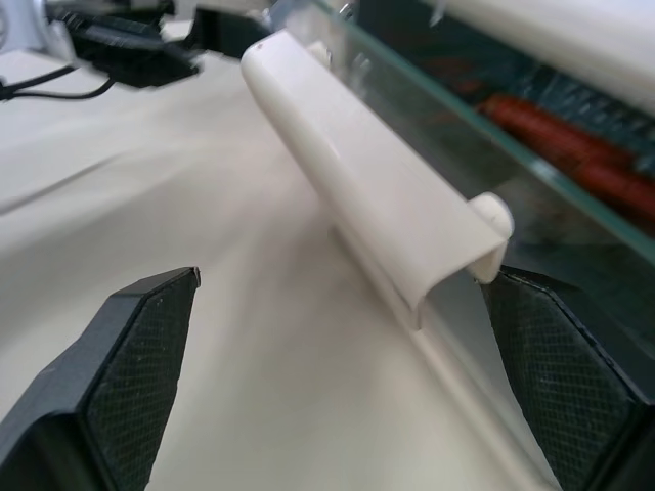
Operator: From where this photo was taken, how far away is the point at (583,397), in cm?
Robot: 6.2
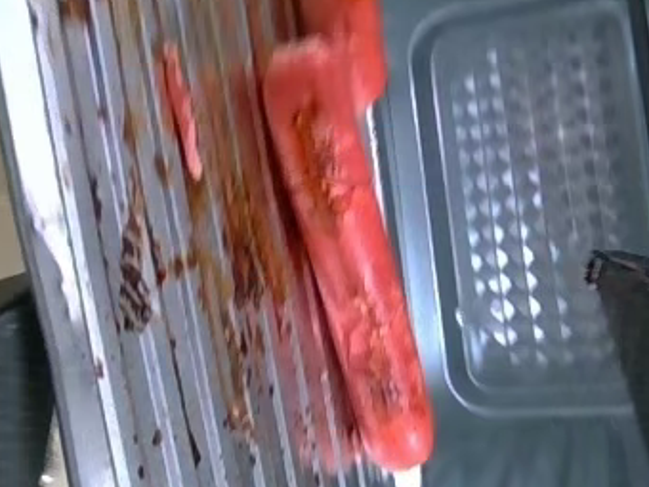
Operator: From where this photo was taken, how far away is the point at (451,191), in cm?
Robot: 47.7
